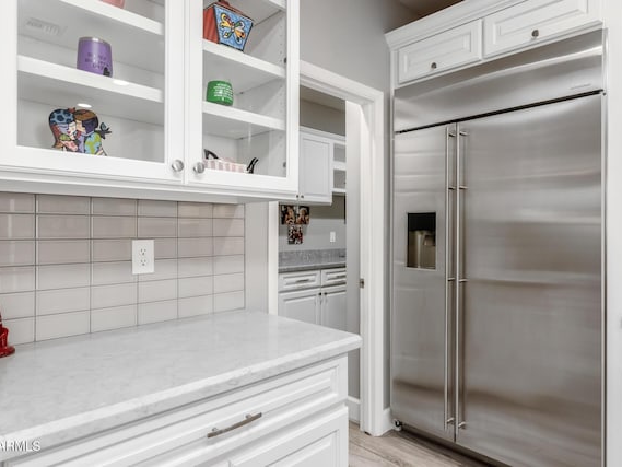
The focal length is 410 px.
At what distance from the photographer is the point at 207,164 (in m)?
1.31

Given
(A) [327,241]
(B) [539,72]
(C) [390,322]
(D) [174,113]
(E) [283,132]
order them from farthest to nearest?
1. (A) [327,241]
2. (C) [390,322]
3. (B) [539,72]
4. (E) [283,132]
5. (D) [174,113]

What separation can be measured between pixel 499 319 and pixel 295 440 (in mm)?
1269

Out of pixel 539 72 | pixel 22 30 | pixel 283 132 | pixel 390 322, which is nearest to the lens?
pixel 22 30

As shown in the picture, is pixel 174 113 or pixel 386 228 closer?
pixel 174 113

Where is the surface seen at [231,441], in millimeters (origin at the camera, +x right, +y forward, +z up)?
(-207, 1063, -538)

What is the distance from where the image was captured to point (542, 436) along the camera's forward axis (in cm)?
187

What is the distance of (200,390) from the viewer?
3.20 feet

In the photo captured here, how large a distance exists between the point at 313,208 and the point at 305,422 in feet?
11.0

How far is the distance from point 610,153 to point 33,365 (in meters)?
2.18

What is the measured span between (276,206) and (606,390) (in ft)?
5.33

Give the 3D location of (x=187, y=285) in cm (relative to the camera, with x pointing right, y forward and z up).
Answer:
(-49, 163, -21)

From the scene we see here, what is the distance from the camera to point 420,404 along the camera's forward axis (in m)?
2.33

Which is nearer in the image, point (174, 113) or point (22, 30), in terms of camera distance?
point (22, 30)

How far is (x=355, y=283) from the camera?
8.95 feet

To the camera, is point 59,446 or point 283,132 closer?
point 59,446

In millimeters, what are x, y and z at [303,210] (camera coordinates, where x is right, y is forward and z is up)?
(-81, 4348, 244)

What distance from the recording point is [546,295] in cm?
186

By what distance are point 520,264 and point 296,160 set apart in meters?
1.19

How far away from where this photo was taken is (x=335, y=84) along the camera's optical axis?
87.2 inches

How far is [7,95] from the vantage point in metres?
0.94

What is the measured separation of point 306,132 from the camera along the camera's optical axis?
4016mm

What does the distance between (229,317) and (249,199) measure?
48 centimetres
